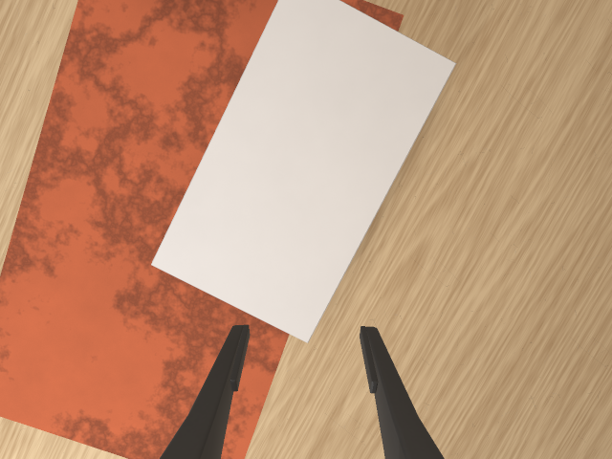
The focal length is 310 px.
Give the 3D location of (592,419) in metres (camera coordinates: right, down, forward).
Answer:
(0.253, 0.167, 0.270)

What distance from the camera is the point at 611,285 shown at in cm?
26.1

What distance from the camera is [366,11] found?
0.24 meters

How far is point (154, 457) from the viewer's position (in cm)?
27.3

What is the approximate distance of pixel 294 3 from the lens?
0.655 ft

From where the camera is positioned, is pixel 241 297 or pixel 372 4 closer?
pixel 241 297

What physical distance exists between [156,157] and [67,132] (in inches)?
2.96

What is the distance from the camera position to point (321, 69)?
0.20 m

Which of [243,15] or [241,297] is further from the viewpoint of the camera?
[243,15]

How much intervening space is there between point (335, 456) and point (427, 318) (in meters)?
0.15

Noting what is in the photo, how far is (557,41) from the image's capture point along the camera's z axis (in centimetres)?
24.6

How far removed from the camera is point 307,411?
0.27 m

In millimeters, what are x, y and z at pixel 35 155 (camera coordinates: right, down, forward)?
(-224, -61, 253)

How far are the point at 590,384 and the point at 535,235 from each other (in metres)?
0.14

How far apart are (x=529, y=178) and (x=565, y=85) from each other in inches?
3.11

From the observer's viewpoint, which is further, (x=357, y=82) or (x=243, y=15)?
(x=243, y=15)

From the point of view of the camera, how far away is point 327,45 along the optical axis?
0.20 meters

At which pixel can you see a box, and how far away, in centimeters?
[302, 162], 20.7 centimeters
